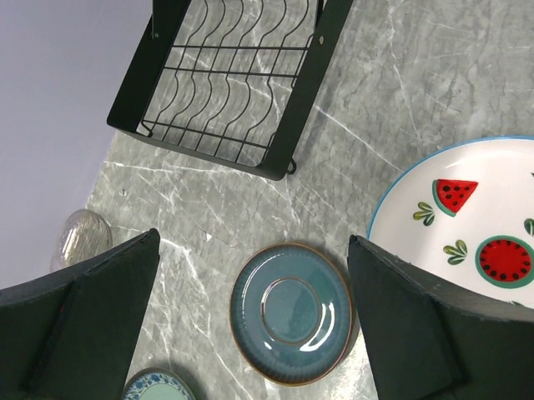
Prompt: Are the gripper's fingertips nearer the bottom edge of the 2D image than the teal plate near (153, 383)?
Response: no

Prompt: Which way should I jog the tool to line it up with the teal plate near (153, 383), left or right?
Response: left

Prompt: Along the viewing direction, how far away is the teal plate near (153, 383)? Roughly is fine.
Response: 41 centimeters

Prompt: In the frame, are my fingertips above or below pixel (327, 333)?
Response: above

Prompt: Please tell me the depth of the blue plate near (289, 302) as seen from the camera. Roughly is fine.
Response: 35 centimeters

